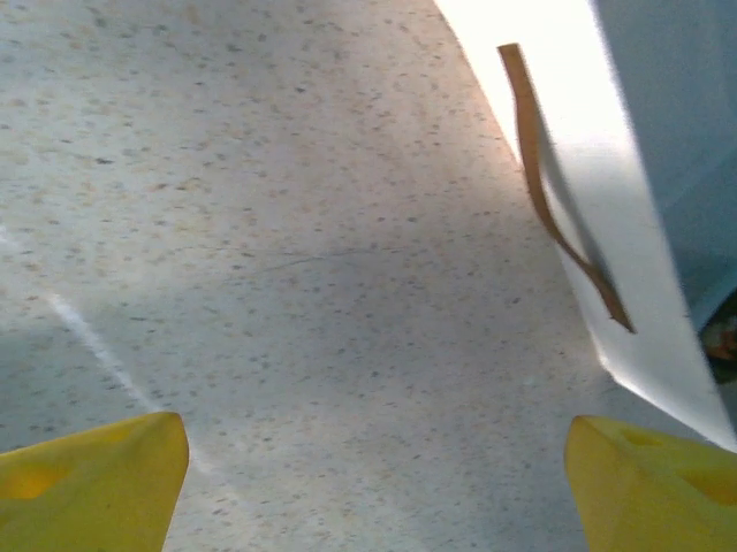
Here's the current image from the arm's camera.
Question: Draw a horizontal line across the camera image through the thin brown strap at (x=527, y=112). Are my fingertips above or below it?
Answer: In the camera image, the fingertips are below the thin brown strap at (x=527, y=112).

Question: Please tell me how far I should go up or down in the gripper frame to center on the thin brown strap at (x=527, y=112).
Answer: Move the gripper 0.046 m up.

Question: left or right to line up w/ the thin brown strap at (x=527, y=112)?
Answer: Looks like right.

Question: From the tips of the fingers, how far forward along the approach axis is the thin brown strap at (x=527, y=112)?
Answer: The thin brown strap at (x=527, y=112): 0.155 m.

